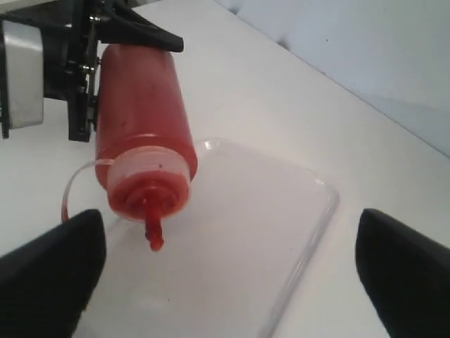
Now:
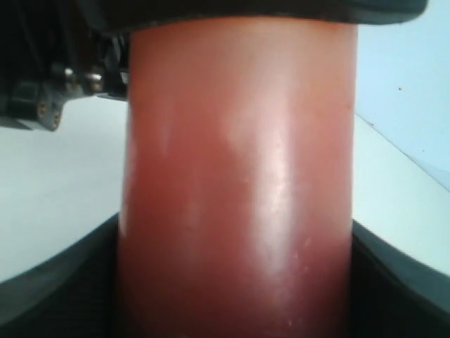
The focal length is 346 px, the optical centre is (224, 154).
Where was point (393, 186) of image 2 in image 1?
[337, 113]
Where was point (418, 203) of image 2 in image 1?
[356, 122]
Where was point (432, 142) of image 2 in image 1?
[363, 74]
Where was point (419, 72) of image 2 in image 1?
[342, 24]
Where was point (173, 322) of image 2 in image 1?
on the gripper
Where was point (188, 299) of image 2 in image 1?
on the gripper
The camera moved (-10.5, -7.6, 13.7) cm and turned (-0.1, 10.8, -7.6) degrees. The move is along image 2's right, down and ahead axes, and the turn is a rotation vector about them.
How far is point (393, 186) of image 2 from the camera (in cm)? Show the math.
Match in image 1: (337, 113)
Lens distortion: small
With the camera's turn undone = (337, 113) rotated by (0.1, -10.8, 7.6) degrees = (273, 125)
Shift in x = 273 − 393 = -120 px
Pixels from centre = 273 − 224 = 49 px
Depth = (focal length × move right − pixels from centre × move ahead) ÷ shift = (346 × (-10.5) − 49 × 13.7) ÷ (-120) = (-3633 − 671.3) ÷ (-120) = -4304.3 ÷ (-120) = 35.9 cm
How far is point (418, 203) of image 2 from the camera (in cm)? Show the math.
Match in image 1: (356, 122)
Lens distortion: small
With the camera's turn undone = (356, 122) rotated by (0.1, -10.8, 7.6) degrees = (289, 136)
Shift in x = 289 − 418 = -129 px
Pixels from centre = 289 − 224 = 65 px
Depth = (focal length × move right − pixels from centre × move ahead) ÷ shift = (346 × (-10.5) − 65 × 13.7) ÷ (-129) = (-3633 − 890.5) ÷ (-129) = -4523.5 ÷ (-129) = 35.1 cm
